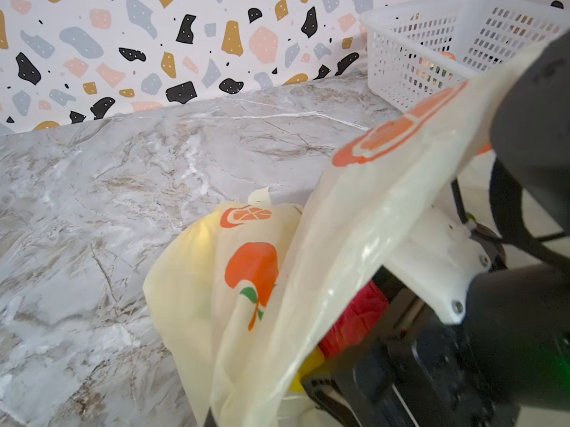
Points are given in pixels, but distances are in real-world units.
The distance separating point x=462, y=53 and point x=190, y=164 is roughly 55.1 cm.
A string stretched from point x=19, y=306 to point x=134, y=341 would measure 13.3 cm.
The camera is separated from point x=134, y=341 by 24.0 cm.
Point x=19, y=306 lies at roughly 24.9 cm from the camera.
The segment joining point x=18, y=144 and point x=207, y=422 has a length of 57.5 cm.
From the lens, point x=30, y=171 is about 38.7 cm away.
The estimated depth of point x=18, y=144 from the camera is 42.8 cm.
